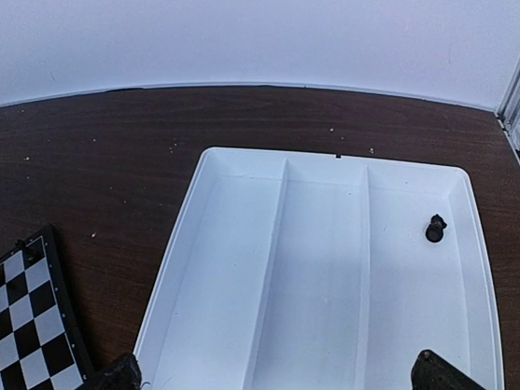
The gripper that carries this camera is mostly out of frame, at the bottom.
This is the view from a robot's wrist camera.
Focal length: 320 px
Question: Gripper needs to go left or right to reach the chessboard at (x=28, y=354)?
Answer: left

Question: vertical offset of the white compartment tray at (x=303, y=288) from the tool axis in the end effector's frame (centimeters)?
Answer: 8.2 down

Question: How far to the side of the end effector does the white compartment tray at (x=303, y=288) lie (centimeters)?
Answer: 2.4 to the right

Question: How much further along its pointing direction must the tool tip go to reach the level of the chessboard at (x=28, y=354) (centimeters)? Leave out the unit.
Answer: 7.6

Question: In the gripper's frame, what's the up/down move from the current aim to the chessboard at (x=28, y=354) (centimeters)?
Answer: 12.4 down

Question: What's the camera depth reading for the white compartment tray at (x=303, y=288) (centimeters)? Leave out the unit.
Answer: 26.2

